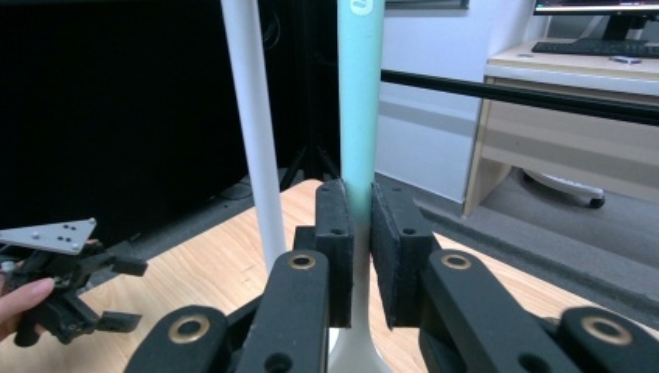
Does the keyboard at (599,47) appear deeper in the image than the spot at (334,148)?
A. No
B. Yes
A. No
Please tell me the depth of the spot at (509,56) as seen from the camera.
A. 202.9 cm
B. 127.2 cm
B. 127.2 cm
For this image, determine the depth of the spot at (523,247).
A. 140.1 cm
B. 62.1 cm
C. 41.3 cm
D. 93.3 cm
A. 140.1 cm
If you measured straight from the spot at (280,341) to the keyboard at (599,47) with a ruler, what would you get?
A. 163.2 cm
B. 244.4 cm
A. 163.2 cm
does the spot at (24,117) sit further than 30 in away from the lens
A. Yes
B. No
A. Yes
